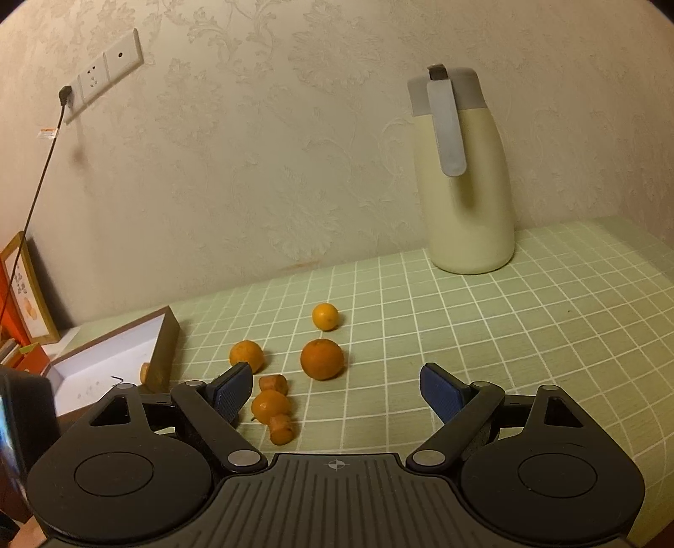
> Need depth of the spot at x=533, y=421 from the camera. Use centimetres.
6.3
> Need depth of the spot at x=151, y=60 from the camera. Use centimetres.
38.2
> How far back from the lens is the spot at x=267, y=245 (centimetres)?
55.4
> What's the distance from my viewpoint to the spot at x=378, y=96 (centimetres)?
41.3
